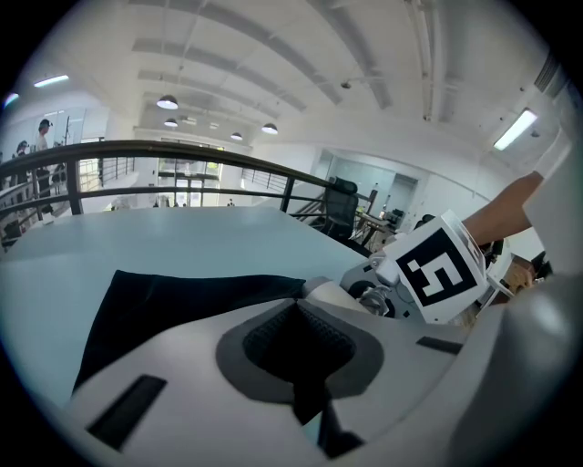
Tell me: point (389, 156) or point (337, 130), which is nearer the camera?
Answer:
From the camera's viewpoint, the closer of point (389, 156) and point (337, 130) is point (389, 156).
How far does point (380, 140) lie from the point of view of this shot?
Answer:
The estimated depth of point (380, 140) from the camera is 3.07 meters.
distance from camera to point (214, 249)?
Answer:
Along the camera's viewing axis, point (214, 249) is 0.34 meters out.
Checking: how far is point (418, 213) from my camera right now?
Answer:
Along the camera's viewing axis, point (418, 213) is 3.55 meters out.
Point (196, 119) is how far from the camera?
Answer:
In this image, the depth of point (196, 119) is roughly 4.15 meters.
what depth is point (210, 256) at
Answer:
The camera is separated from point (210, 256) by 0.31 meters.
